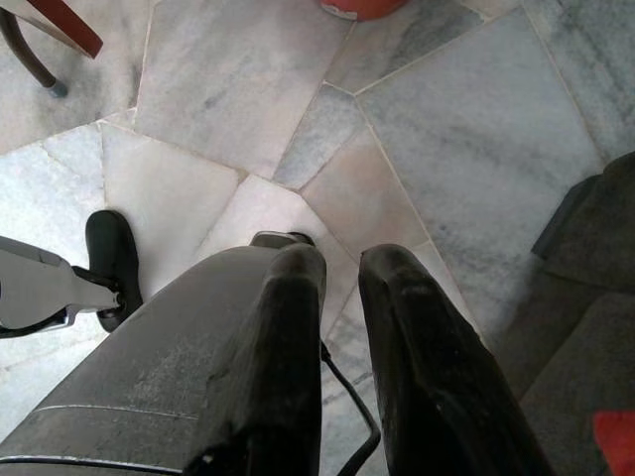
What is the depth value of the marble floor at x=476, y=130?
618 mm
Which of the spot at x=478, y=171 or the spot at x=396, y=286 is the shorter distance from the camera?
the spot at x=396, y=286
What's the camera depth reading for the spot at x=503, y=153?
621 mm
Is the gap between the camera and the spot at x=504, y=106 smaller than 1000 mm?
yes
Where along the depth axis is the spot at x=501, y=162, counting from the camera?
622 mm
Say the depth of the spot at x=422, y=15.
604 mm
How far off is the spot at x=262, y=205 from whoever took this picture?
632 mm
